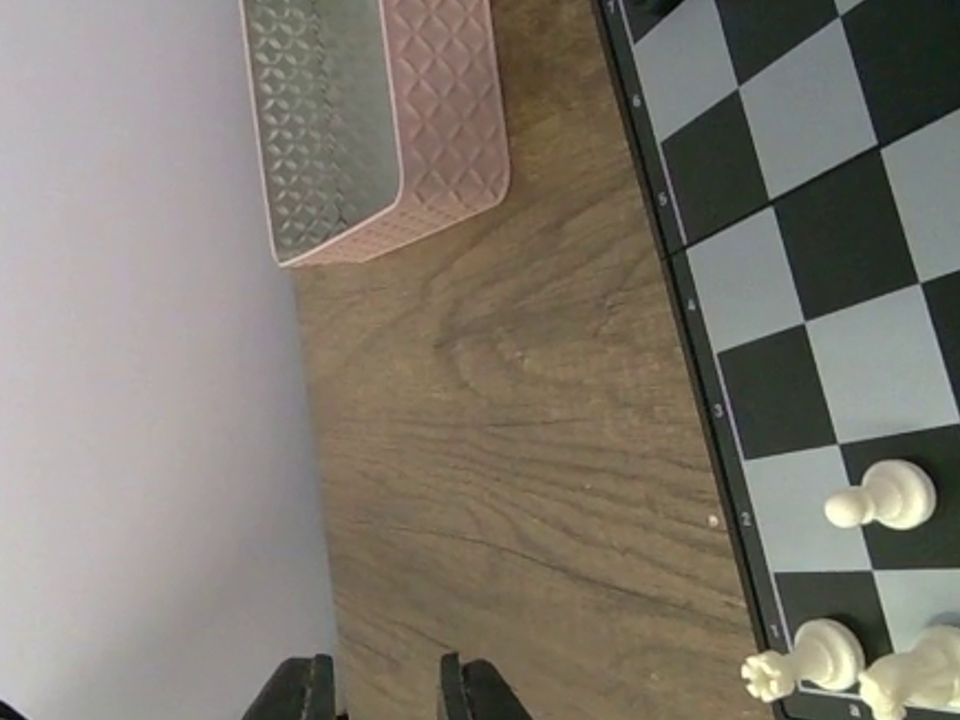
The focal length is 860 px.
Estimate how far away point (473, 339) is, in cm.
40.0
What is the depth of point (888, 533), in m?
0.20
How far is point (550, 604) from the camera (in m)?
0.37
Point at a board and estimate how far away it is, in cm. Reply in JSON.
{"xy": [855, 98], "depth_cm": 19.7}
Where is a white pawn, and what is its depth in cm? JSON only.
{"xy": [894, 495], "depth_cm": 19.3}
